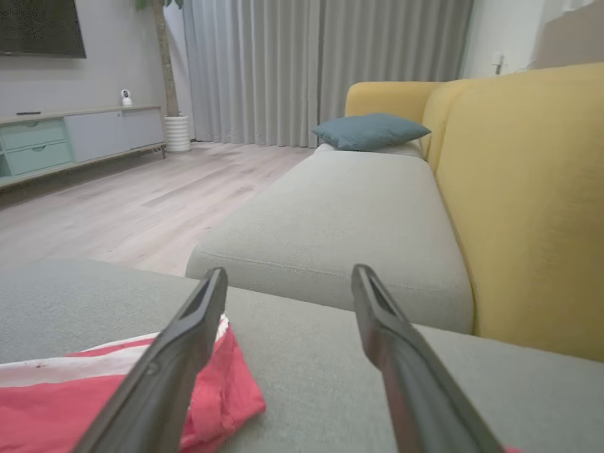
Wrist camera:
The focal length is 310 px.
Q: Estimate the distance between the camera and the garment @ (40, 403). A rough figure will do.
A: Around 0.2 metres.
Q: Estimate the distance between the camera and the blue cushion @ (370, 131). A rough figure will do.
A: Around 1.6 metres.
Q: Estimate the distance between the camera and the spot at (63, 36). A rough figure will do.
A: Around 2.3 metres.
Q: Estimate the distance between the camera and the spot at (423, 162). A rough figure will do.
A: Around 1.4 metres.
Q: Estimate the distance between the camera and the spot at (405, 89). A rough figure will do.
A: Around 2.6 metres.
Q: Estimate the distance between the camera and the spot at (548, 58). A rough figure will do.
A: Around 1.3 metres.
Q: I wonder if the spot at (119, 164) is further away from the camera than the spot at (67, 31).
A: Yep.
